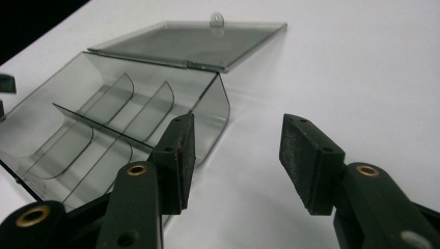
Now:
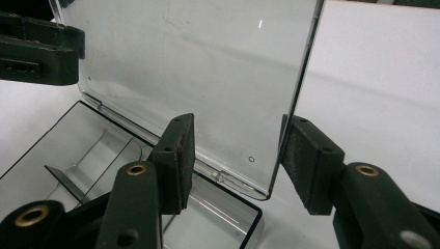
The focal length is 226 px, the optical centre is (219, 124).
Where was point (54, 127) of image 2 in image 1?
[61, 69]
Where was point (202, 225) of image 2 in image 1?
hidden
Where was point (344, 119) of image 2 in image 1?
[294, 44]
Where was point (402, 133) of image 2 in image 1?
[337, 44]
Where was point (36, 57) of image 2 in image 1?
moved
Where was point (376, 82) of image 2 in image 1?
[319, 18]
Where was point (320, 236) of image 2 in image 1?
[274, 114]
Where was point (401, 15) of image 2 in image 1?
out of view
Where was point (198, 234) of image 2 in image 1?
hidden
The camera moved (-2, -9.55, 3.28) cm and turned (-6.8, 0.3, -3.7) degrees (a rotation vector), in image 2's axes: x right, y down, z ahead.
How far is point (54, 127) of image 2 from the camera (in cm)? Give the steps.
Same point in image 1: (61, 69)
Lens distortion: small
Without the rotation = (61, 69) rotated by (6.8, -0.3, 3.7) degrees = (58, 29)
Shift in y = 29 - 127 = -98 px
Pixels from centre = 29 - 124 = -95 px
Depth = (focal length * move down - pixels from centre * move ahead) / shift = (226 * (-9.55) - (-95) * 3.28) / (-98) = (-2158.3 - (-311.6)) / (-98) = -1846.7 / (-98) = 18.8 cm
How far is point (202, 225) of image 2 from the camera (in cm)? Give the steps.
Same point in image 1: hidden, so can't triangulate
Depth ~ 15.9 cm
